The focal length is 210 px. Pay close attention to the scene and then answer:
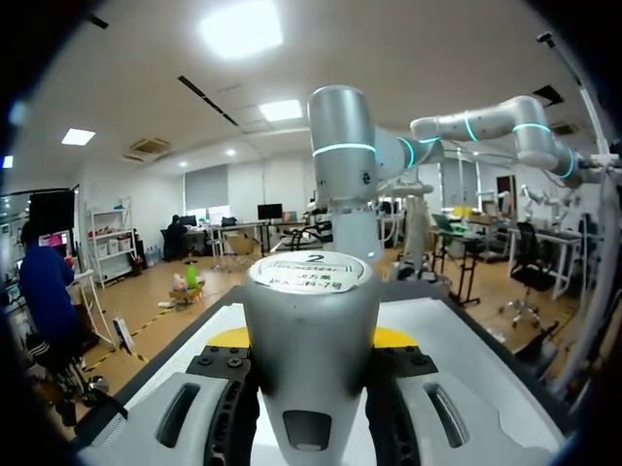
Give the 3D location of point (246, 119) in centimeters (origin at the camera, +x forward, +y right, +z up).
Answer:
(288.7, -117.3, 202.7)

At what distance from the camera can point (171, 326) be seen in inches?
61.77

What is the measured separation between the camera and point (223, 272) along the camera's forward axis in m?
3.506

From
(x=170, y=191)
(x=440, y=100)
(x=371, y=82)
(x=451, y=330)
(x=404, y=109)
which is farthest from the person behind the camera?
(x=170, y=191)

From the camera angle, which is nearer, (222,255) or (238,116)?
(238,116)

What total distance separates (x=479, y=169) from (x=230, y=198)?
6.567 metres

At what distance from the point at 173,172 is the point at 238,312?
579.5 cm

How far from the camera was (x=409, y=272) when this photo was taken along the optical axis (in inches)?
82.43

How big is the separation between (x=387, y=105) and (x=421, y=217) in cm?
198.7

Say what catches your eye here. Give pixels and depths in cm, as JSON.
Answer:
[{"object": "probe", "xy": [311, 360], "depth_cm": 6.7}]

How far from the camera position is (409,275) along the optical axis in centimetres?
206.8

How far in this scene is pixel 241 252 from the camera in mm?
3408

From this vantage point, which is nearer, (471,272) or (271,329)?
(271,329)

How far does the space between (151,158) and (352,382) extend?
5.310 meters

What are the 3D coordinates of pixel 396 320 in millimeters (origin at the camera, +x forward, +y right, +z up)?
(406, 176, -178)

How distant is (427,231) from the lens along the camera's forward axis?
6.541ft

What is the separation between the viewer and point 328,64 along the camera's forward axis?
1.634m

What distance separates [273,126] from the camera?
10.989 feet
